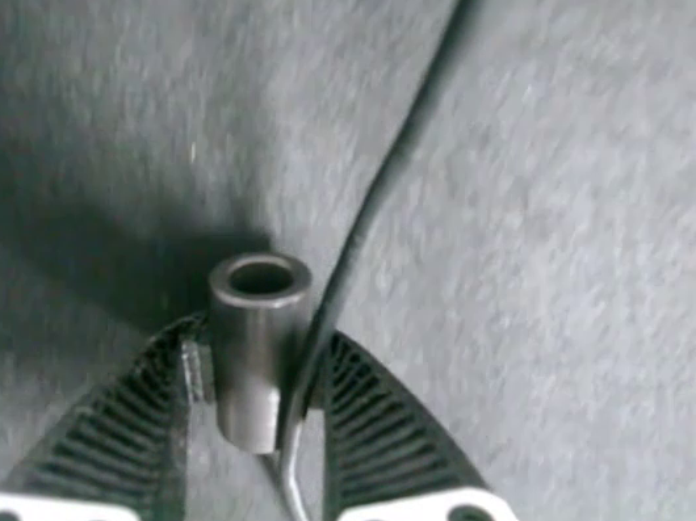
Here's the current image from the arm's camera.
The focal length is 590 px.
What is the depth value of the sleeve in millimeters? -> 111 mm
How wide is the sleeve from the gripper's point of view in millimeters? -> 16 mm
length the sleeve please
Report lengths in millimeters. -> 41 mm
